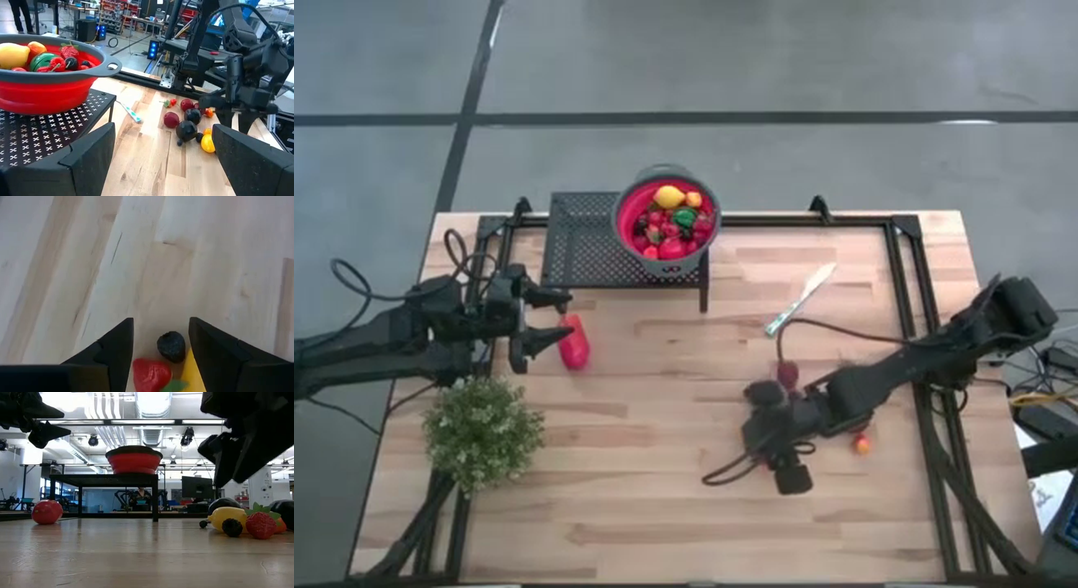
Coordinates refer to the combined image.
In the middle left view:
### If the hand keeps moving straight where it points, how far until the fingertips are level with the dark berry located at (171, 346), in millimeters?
29 mm forward.

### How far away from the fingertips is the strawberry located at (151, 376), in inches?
Distance is 2.0 in.

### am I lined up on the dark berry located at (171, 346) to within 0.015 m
No.

